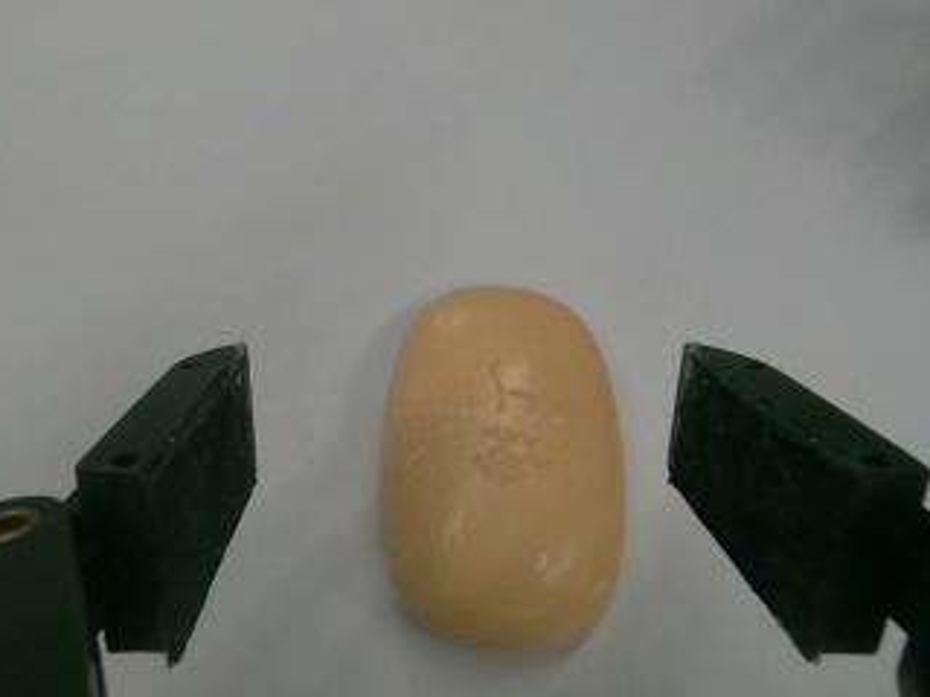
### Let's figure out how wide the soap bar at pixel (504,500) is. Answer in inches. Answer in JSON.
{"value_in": 2.2}

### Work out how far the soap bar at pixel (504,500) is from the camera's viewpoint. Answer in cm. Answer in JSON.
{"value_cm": 13.9}

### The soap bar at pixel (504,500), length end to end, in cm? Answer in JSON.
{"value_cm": 8.8}

